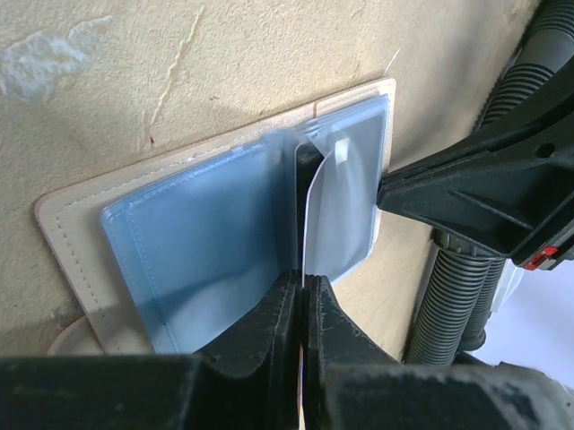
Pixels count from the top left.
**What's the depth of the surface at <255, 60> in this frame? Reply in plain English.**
It's 13.4 cm away.

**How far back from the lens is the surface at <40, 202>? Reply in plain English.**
10.4 cm or so.

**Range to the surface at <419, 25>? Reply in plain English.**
I'd say 20.0 cm.

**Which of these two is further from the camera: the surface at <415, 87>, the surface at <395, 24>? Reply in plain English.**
The surface at <415, 87> is deeper.

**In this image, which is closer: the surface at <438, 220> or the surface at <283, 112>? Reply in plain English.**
The closer one is the surface at <283, 112>.

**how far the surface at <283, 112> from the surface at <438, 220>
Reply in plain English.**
My estimate is 11.0 cm.

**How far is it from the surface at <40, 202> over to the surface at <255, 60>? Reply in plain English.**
I'd say 7.8 cm.

